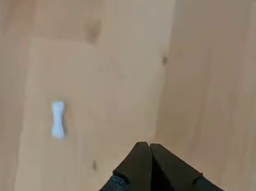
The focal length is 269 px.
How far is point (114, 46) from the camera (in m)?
0.177
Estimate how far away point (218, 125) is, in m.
0.170
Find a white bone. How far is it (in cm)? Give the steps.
Pixel: (58, 120)
Endpoints: (58, 101), (58, 137)
Apparent span = 137 - 101 = 36 px
True span ≈ 2.5 cm
Distance = focal length × true span / apparent span = 269 × 2.5 / 36 = 18.7 cm
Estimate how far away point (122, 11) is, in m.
0.175
